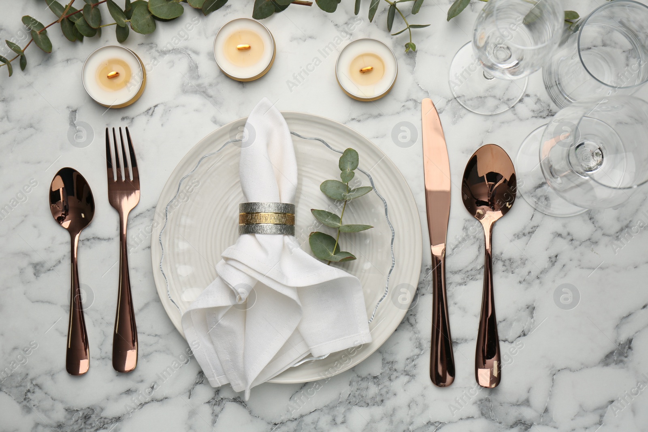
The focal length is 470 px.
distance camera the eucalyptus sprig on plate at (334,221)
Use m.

Roughly 0.357 meters.

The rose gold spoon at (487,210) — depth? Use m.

Approximately 0.385 meters.

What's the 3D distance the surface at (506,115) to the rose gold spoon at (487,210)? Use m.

About 0.084 meters, straight-line.

